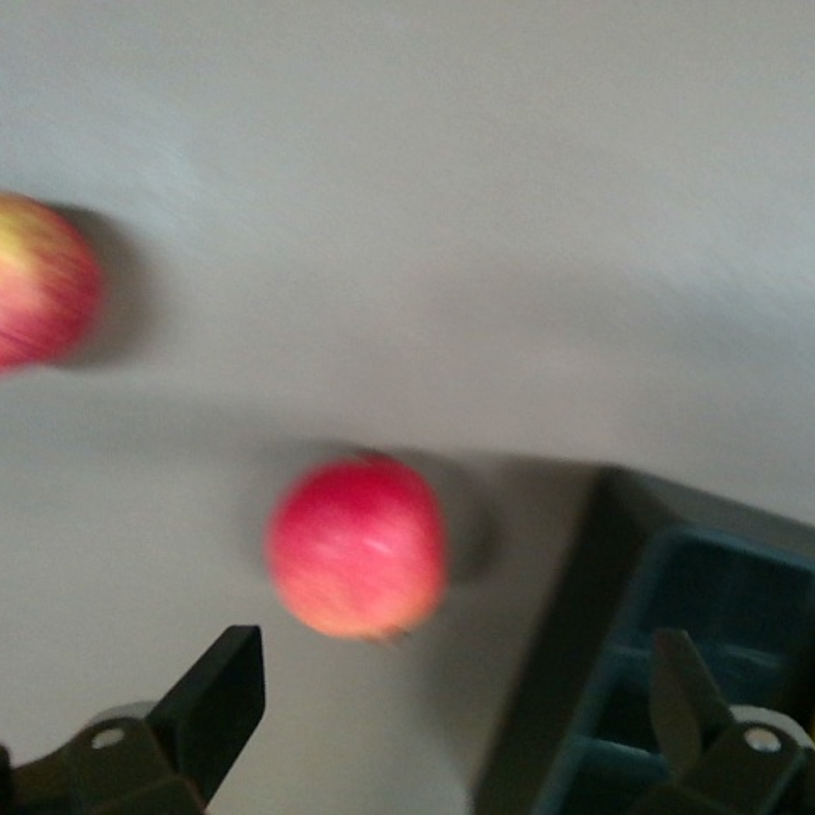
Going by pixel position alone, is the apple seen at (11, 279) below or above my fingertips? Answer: Above.
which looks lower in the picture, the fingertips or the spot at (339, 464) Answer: The fingertips.
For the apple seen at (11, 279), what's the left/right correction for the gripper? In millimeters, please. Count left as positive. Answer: 164
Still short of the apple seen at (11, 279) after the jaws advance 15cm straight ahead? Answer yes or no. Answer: No.
